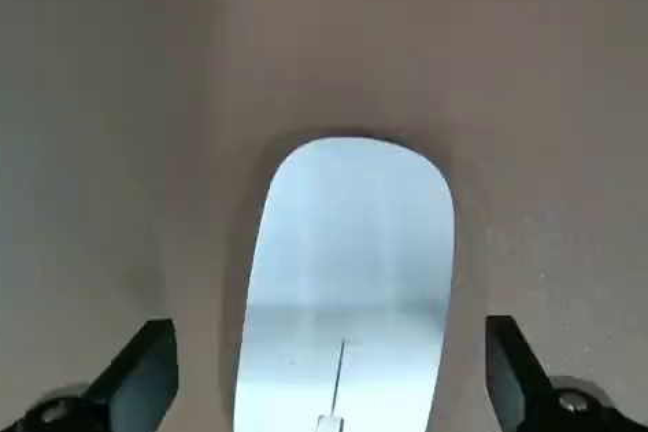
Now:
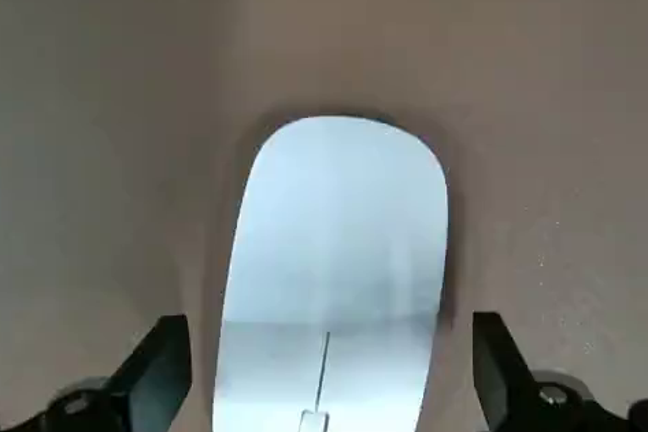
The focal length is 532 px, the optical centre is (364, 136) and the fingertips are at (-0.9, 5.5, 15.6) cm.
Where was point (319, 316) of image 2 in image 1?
[334, 324]
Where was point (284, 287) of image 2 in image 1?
[301, 297]
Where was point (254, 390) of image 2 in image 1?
[272, 386]
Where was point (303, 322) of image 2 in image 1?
[319, 330]
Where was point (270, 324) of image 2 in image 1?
[289, 329]
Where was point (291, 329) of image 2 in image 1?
[307, 336]
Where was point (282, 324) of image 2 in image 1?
[300, 330]
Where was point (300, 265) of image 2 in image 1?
[316, 277]
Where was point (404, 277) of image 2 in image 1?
[414, 288]
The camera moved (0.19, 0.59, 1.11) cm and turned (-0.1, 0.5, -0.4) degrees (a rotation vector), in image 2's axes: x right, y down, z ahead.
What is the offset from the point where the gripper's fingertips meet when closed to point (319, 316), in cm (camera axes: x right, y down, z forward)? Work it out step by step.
Same point in image 1: (334, 324)
Lens distortion: small
Without the rotation = (334, 324) rotated by (0.1, -0.5, 0.4) degrees = (328, 323)
Parallax in x = 328 − 319 = 9 px, too small to triangulate
Depth ≈ 14.6 cm
Right of the camera = (x − centre x) × depth / focal length = (319 − 364) × 14.6 / 532 = -1.2 cm
Down from the camera = (y − centre y) × depth / focal length = (316 − 136) × 14.6 / 532 = 4.9 cm
From the fingertips = (right, down, depth) − fingertips = (-1.2, 4.9, 14.6) − (-0.9, 5.5, 15.6) = (-0.3, -0.6, -1.0) cm
Between the fingers? yes
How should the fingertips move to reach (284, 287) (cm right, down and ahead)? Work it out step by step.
Same point in image 1: (301, 297)
Lens distortion: small, but the point shifts too little to triangulate reliably
Depth ≈ 14.6 cm
Right of the camera = (x − centre x) × depth / focal length = (284 − 364) × 14.6 / 532 = -2.2 cm
Down from the camera = (y − centre y) × depth / focal length = (287 − 136) × 14.6 / 532 = 4.1 cm
From the fingertips = (right, down, depth) − fingertips = (-2.2, 4.1, 14.6) − (-0.9, 5.5, 15.6) = (-1.3, -1.4, -1.0) cm
Between the fingers? maybe
